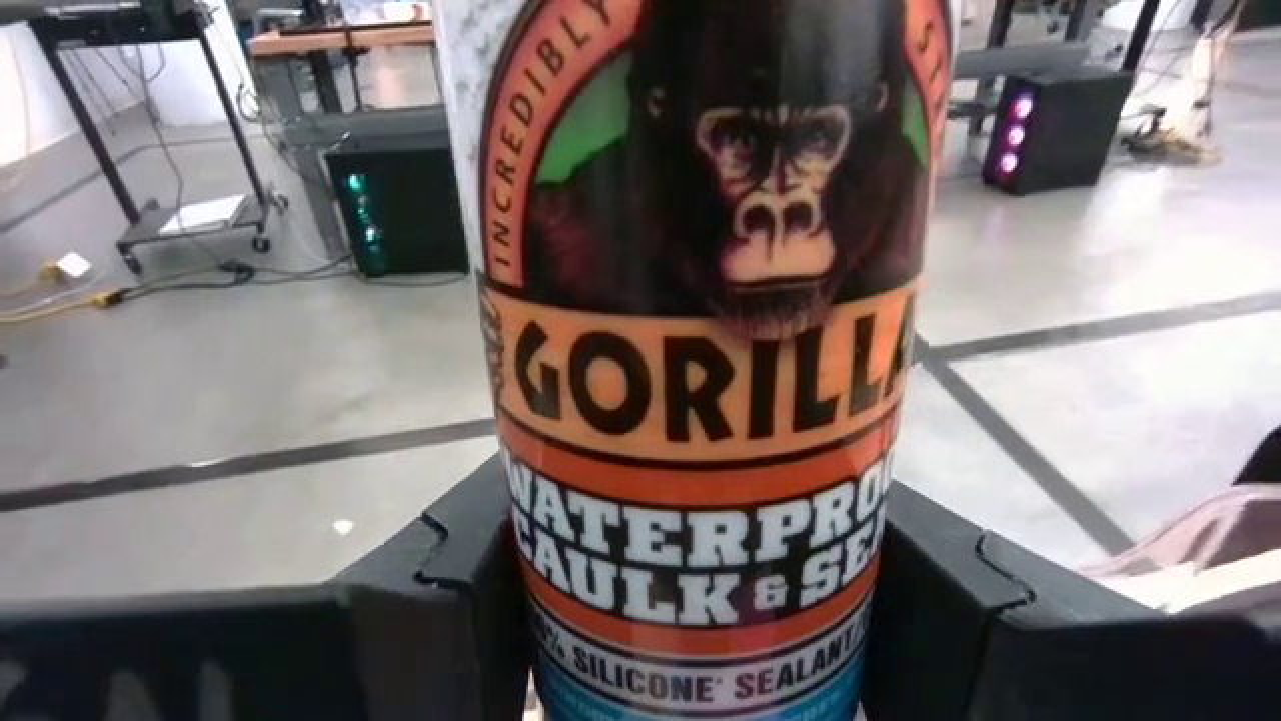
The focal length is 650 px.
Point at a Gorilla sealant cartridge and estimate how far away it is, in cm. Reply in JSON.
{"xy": [695, 137], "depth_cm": 4.9}
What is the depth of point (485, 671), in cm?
6.1
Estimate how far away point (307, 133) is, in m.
2.268
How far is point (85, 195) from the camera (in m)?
2.968
